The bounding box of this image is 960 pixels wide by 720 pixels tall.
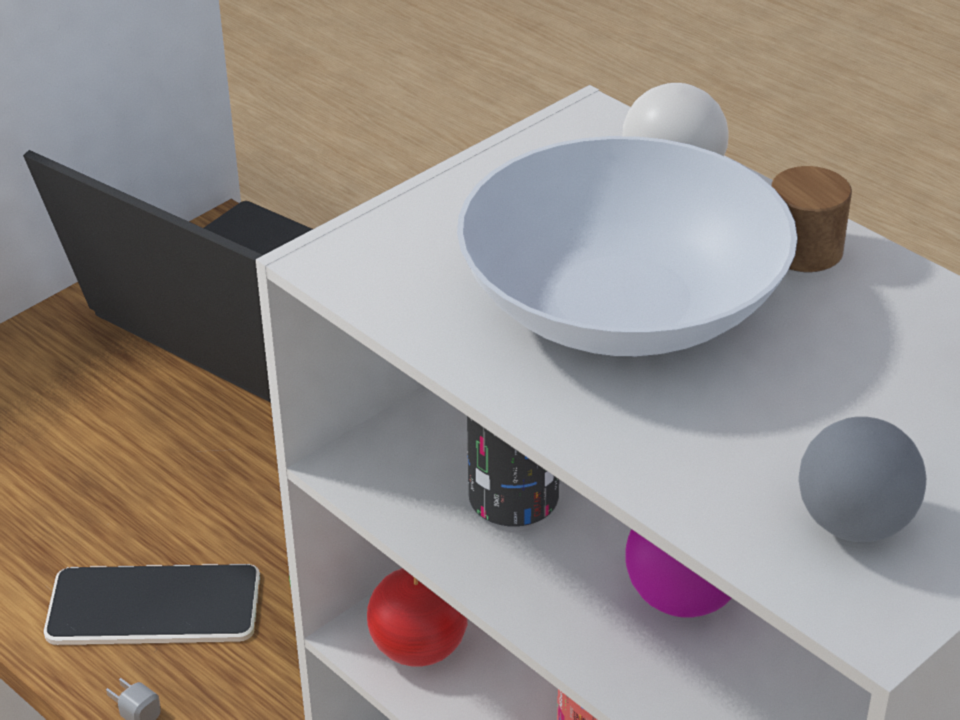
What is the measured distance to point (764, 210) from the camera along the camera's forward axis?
982mm

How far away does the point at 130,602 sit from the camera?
1437mm

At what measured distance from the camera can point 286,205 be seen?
320.7 centimetres

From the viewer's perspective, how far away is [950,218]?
124.28 inches

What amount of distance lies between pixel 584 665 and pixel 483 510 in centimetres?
12.2

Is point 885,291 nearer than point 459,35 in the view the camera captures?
Yes

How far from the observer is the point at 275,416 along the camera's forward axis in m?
1.09

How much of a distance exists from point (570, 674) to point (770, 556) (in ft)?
0.60

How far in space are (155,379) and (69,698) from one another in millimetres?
370

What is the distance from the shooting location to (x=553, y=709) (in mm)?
1157

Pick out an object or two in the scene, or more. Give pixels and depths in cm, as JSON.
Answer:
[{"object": "charger", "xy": [137, 702], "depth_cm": 133.7}, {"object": "bowl", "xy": [626, 243], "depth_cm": 101.8}]

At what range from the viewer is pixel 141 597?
1441mm

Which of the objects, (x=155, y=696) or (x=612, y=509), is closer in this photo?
(x=612, y=509)

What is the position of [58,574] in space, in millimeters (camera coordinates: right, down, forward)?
(-334, 170, 1462)

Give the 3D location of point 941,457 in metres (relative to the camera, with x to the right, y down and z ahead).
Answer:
(0.222, 0.047, 0.888)

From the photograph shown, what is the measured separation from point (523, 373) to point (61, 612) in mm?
629

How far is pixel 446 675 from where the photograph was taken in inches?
46.42
